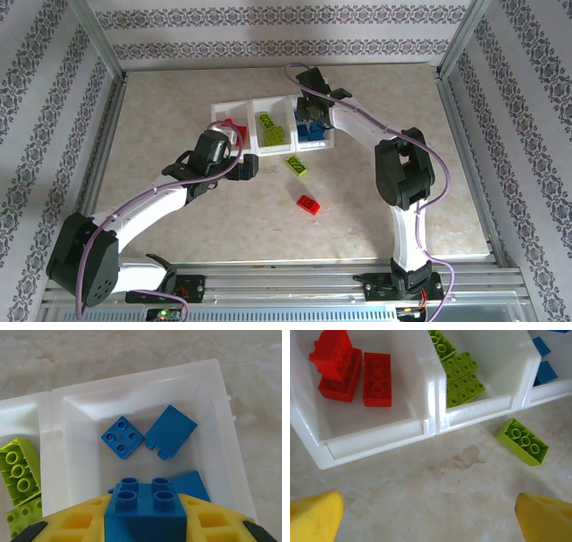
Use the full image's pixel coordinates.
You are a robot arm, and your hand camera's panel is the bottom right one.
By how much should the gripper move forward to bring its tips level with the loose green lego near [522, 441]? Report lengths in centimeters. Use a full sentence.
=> The along-axis distance from the fingertips to the loose green lego near [522, 441] works out to 13.3 cm.
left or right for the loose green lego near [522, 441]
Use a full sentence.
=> Aligning the TCP with the loose green lego near [522, 441] requires a shift to the right.
